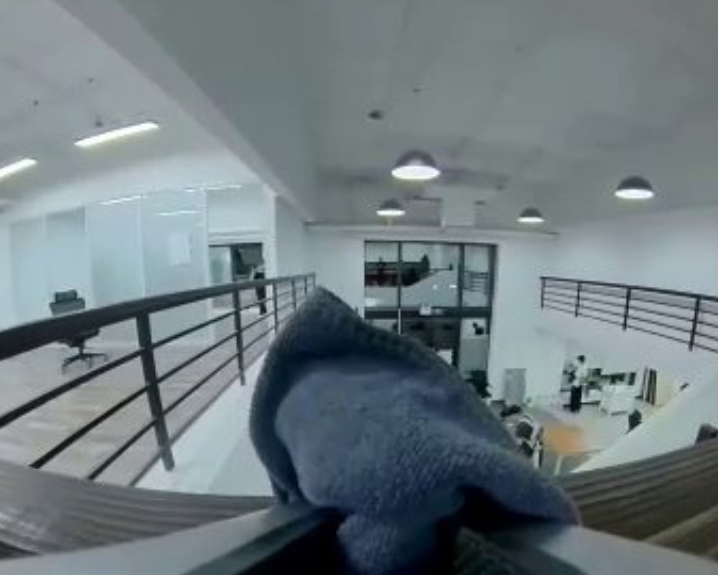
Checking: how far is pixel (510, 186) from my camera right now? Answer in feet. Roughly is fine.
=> 20
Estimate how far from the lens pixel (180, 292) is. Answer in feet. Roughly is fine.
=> 6
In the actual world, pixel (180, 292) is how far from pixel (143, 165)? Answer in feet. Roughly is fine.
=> 15
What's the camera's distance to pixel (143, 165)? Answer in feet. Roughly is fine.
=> 16
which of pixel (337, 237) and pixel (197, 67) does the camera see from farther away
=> pixel (337, 237)
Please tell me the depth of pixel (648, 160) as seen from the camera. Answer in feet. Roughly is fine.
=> 12
